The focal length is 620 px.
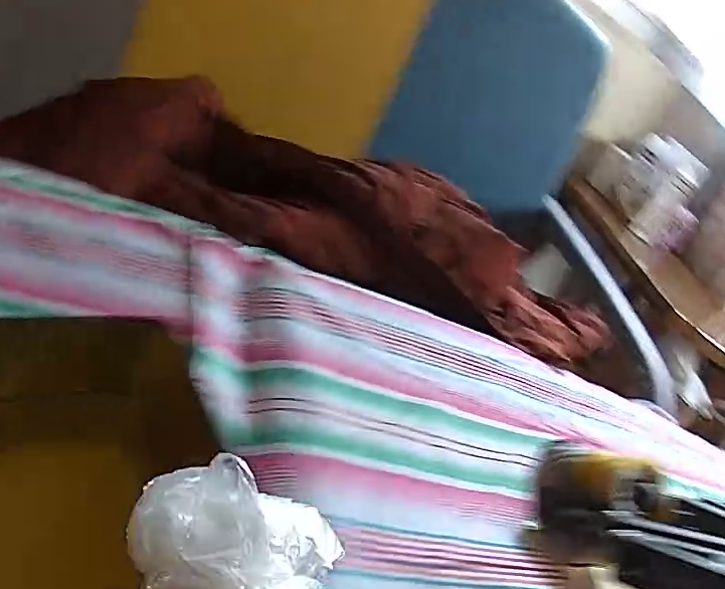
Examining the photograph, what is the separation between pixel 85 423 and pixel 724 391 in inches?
59.58

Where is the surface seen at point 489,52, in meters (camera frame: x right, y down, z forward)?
(0.224, -0.411, 0.972)

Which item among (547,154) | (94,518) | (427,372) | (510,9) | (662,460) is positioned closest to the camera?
(94,518)

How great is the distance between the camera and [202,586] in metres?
0.090

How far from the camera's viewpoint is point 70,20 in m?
0.764

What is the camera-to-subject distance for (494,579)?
0.337 metres

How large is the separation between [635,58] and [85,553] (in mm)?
1560

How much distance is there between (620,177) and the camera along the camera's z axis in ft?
4.642

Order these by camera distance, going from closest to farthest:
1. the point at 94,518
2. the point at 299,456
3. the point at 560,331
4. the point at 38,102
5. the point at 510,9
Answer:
the point at 94,518, the point at 299,456, the point at 560,331, the point at 38,102, the point at 510,9

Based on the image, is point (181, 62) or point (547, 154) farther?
point (547, 154)

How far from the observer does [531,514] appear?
0.403m

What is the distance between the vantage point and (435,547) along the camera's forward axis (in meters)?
0.329

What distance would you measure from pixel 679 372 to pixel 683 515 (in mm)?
1097

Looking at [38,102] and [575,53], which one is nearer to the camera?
[38,102]

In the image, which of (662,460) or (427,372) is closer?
(427,372)

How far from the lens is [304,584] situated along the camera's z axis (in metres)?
0.099

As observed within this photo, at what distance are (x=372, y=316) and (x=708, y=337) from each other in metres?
0.938

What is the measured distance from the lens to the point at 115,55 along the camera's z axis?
0.809 m

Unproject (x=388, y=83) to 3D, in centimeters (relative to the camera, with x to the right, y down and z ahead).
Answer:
(5.3, -33.6, 94.6)

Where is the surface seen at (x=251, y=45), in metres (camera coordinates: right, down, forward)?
(-0.142, -0.376, 0.859)

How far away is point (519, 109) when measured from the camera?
40.61 inches

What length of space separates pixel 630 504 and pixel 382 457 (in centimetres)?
15.4

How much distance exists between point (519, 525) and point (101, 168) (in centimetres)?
42.7
